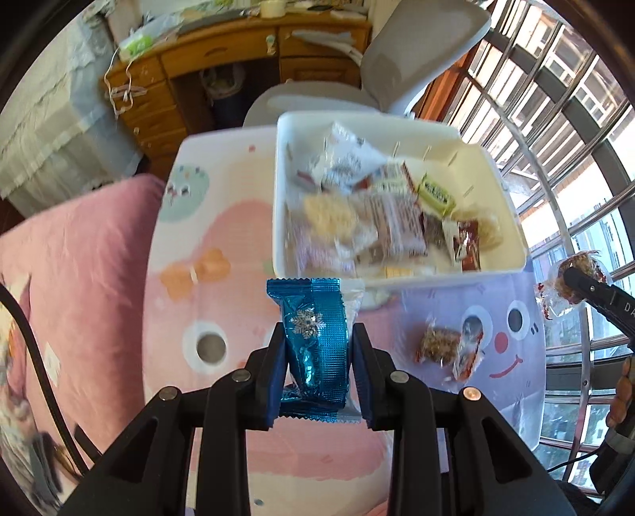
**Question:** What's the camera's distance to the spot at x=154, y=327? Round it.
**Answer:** about 0.28 m

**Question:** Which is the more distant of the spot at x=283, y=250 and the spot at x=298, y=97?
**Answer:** the spot at x=298, y=97

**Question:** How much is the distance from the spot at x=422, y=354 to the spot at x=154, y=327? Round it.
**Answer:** about 0.36 m

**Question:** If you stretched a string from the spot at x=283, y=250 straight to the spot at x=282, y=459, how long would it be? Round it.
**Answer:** about 0.26 m

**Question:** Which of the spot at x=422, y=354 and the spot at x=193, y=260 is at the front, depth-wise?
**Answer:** the spot at x=422, y=354

